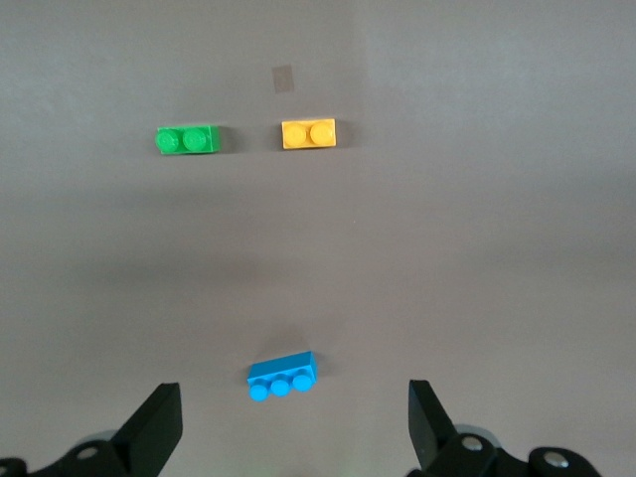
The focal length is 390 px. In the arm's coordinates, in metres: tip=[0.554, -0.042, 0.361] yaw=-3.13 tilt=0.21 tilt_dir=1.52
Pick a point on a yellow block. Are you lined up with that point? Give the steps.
Yellow block: at (308, 133)
Where the gripper would land: (316, 208)
Offset right in the image: about -0.007 m
Offset up in the image: about 0.098 m
Image right, in the arm's axes = (cos(yaw), sin(yaw)) = (cos(-3.13), sin(-3.13)) = (-1.000, -0.012)
Image up, in the arm's axes = (-sin(yaw), cos(yaw)) = (0.012, -1.000)
Move = offset right * image right + offset up * image up = -0.007 * (-1.000, -0.012) + 0.098 * (0.012, -1.000) = (0.008, -0.098) m
Goal = tip + move = (0.554, -0.042) + (0.008, -0.098) = (0.562, -0.140) m
Length of the move = sqrt(0.008^2 + (-0.098)^2) = 0.098 m
Lined up (within 0.02 m)? 0.098 >= 0.02, so no
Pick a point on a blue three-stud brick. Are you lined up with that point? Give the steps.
Blue three-stud brick: at (282, 375)
Where the gripper would land: (316, 208)
Offset right in the image: about -0.053 m
Offset up in the image: about -0.233 m
Image right, in the arm's axes = (cos(yaw), sin(yaw)) = (cos(-3.13), sin(-3.13)) = (-1.000, -0.012)
Image up, in the arm's axes = (-sin(yaw), cos(yaw)) = (0.012, -1.000)
Move = offset right * image right + offset up * image up = -0.053 * (-1.000, -0.012) + (-0.233) * (0.012, -1.000) = (0.050, 0.234) m
Goal = tip + move = (0.554, -0.042) + (0.050, 0.234) = (0.604, 0.192) m
Length of the move = sqrt(0.050^2 + 0.234^2) = 0.239 m
Lined up (within 0.02 m)? 0.239 >= 0.02, so no
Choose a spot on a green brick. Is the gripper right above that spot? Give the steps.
Green brick: at (190, 139)
Where the gripper would land: (316, 208)
Offset right in the image: about -0.143 m
Offset up in the image: about 0.095 m
Image right, in the arm's axes = (cos(yaw), sin(yaw)) = (cos(-3.13), sin(-3.13)) = (-1.000, -0.012)
Image up, in the arm's axes = (-sin(yaw), cos(yaw)) = (0.012, -1.000)
Move = offset right * image right + offset up * image up = -0.143 * (-1.000, -0.012) + 0.095 * (0.012, -1.000) = (0.144, -0.093) m
Goal = tip + move = (0.554, -0.042) + (0.144, -0.093) = (0.698, -0.135) m
Length of the move = sqrt(0.144^2 + (-0.093)^2) = 0.171 m
Lined up (within 0.02 m)? 0.171 >= 0.02, so no
